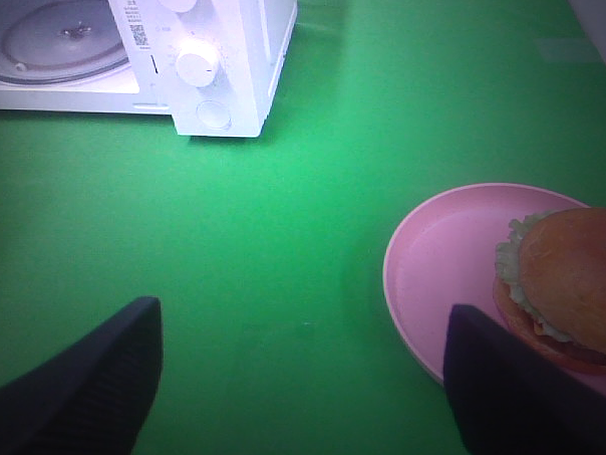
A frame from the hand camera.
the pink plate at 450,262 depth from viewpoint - 421 mm
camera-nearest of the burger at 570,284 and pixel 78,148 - the burger at 570,284
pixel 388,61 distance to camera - 622 mm
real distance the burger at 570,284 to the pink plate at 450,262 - 117 mm
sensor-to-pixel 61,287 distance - 441 mm
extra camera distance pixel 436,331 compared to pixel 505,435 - 287 mm
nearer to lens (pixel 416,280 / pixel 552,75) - pixel 416,280
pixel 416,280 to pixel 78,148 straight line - 392 mm
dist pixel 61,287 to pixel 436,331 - 316 mm
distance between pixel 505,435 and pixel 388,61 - 583 mm
